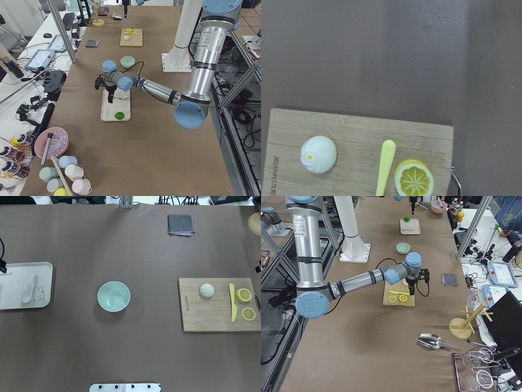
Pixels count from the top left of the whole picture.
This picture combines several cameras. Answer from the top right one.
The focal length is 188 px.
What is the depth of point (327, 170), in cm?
30.7
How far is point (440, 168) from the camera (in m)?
0.296
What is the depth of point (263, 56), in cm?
38.0
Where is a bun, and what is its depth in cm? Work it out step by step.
Position in the image: (319, 154)
Edges: (318, 135), (318, 173)
Apparent size = 173 - 135 = 38 px
Real size ~ 6.0 cm
Depth = focal length * real size / apparent size = 188 * 6.0 / 38 = 29.7 cm
